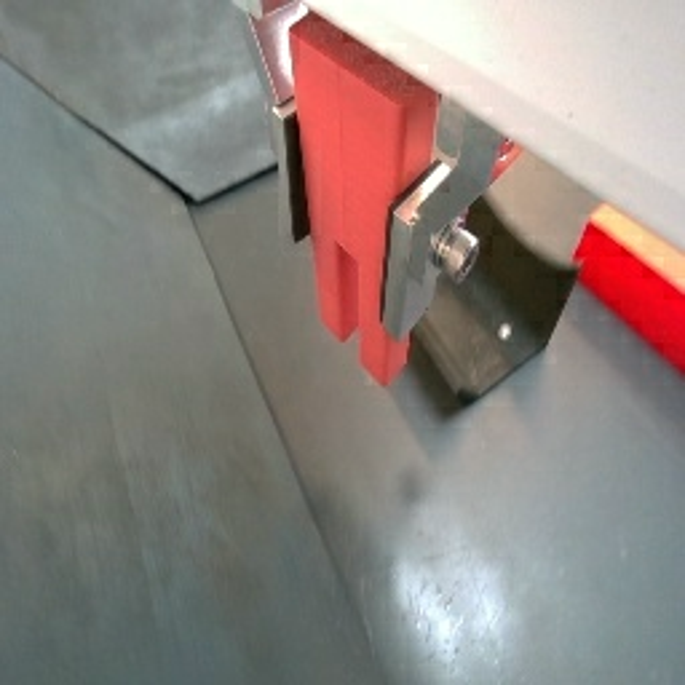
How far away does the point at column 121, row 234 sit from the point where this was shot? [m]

It's 0.346 m away.

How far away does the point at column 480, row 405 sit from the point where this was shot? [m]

It's 0.331 m away.

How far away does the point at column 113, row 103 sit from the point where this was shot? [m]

It's 0.428 m away.

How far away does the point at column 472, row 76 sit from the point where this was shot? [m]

It's 0.064 m away.

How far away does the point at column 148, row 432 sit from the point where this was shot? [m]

It's 0.244 m away.

